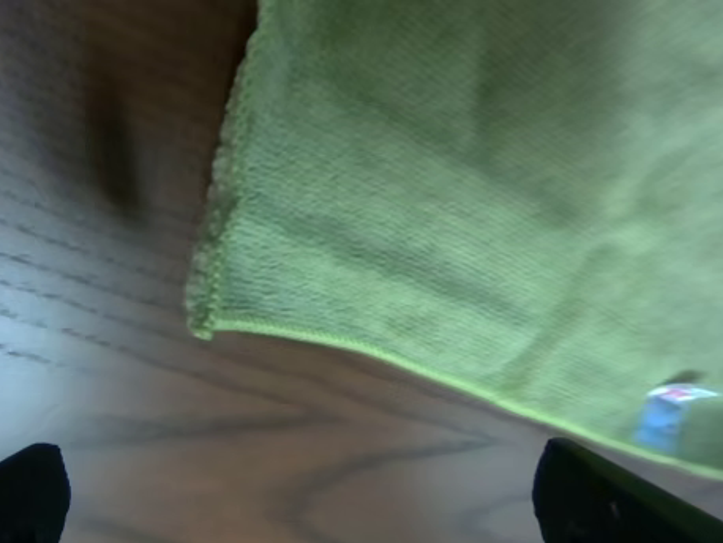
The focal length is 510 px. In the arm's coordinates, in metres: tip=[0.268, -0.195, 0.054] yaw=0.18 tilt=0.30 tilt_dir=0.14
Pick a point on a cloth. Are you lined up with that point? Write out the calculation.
Cloth: pixel (499, 218)
Spot straight below the gripper: (225, 309)
Gap right in the image ≈ 0.092 m
Gap up in the image ≈ 0.018 m
Image right, in the arm's axes = (cos(yaw), sin(yaw)) = (cos(0.18), sin(0.18)) = (0.984, 0.179)
Image up, in the arm's axes = (-sin(yaw), cos(yaw)) = (-0.179, 0.984)
Move = gap right · image right + gap up · image up = 0.092 · (0.984, 0.179) + 0.018 · (-0.179, 0.984) = (0.087, 0.034) m
Goal = tip + move = (0.268, -0.195) + (0.087, 0.034) = (0.355, -0.161) m
Length of the move = √(0.087² + 0.034²) = 0.093 m
Lined up (within 0.02 m)? 0.093 ≥ 0.02, so no
